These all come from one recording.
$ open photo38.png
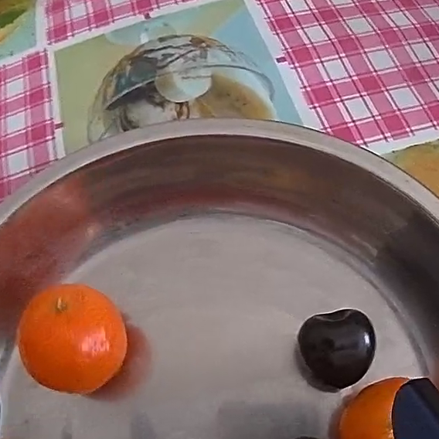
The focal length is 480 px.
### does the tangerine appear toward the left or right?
Left

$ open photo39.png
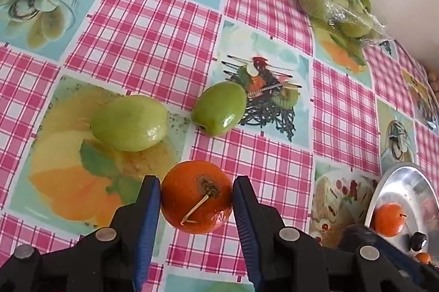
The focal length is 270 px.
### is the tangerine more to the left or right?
Right

